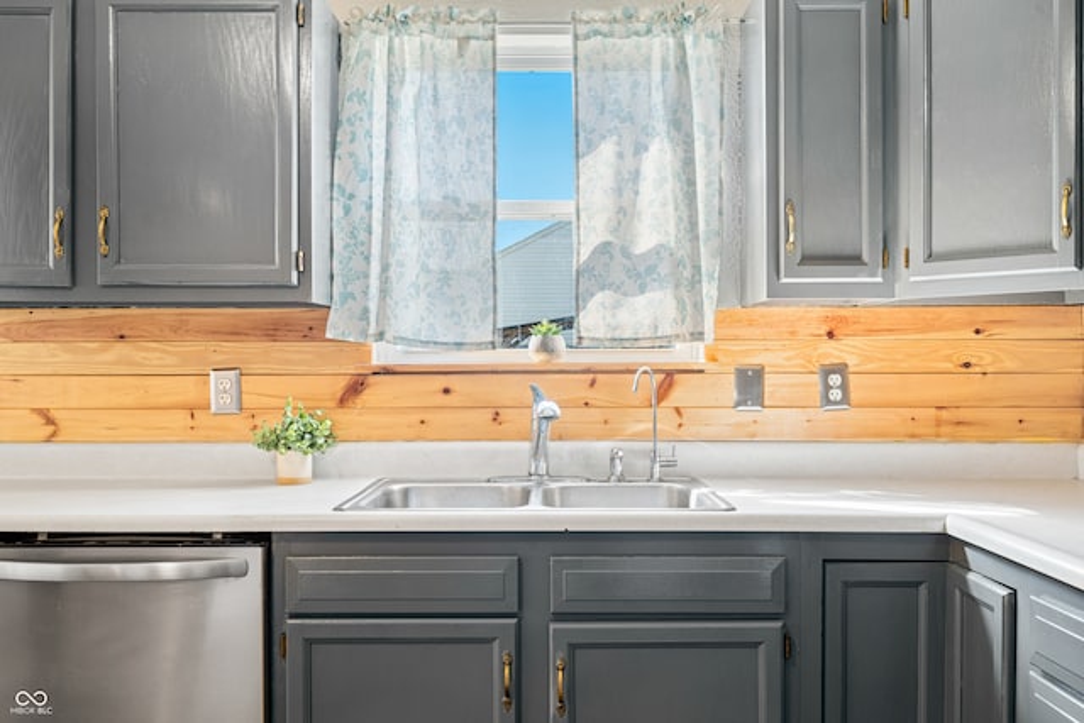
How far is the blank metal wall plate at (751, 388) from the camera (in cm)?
236.3
